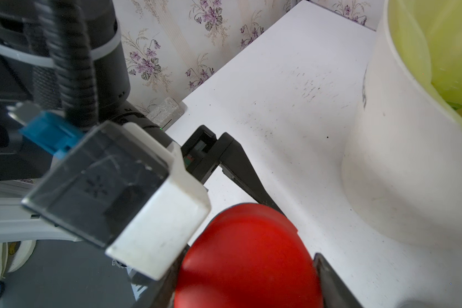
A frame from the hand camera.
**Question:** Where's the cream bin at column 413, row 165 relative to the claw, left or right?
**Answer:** right

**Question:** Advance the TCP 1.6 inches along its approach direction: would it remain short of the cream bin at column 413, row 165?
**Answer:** yes

